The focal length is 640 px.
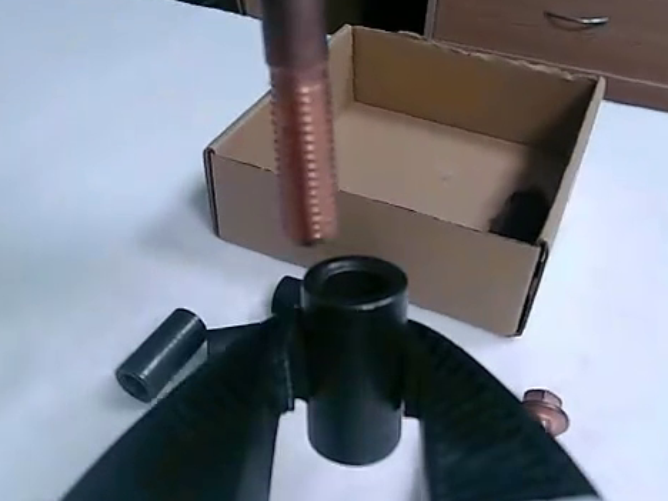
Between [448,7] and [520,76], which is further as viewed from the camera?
[448,7]

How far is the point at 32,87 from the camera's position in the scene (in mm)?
429

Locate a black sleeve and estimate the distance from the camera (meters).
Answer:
[353, 323], 0.117 meters

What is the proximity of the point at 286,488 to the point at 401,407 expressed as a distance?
0.348ft

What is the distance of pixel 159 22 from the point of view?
52.2cm

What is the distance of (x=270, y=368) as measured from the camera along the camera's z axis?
0.379ft

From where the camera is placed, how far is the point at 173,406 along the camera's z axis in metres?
0.11

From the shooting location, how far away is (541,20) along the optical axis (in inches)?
46.83

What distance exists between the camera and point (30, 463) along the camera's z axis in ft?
0.75

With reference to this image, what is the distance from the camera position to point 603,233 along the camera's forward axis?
32.7cm

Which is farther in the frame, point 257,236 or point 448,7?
point 448,7

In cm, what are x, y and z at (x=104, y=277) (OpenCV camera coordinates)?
(-10.2, 1.2, 29.7)

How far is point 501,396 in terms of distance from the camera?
10.7cm

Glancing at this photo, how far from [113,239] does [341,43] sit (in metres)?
0.17

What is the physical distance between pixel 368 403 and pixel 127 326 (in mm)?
176

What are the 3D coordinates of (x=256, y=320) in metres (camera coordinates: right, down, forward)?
(-0.033, 0.030, 0.280)

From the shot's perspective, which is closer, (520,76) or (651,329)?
(651,329)

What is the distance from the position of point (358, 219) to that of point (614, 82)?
1.08 meters
